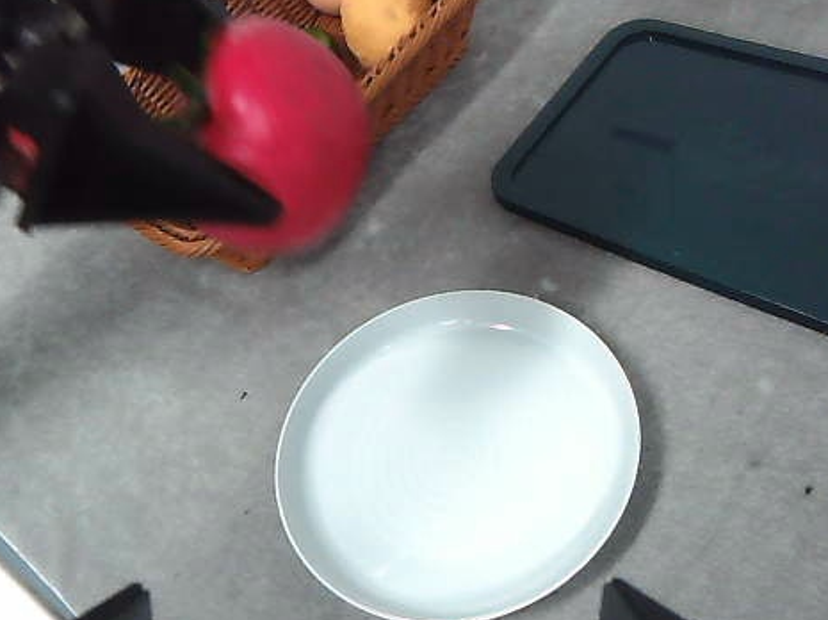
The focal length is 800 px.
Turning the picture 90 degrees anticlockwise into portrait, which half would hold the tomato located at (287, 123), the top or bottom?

bottom

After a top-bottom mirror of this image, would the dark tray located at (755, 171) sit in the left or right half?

right

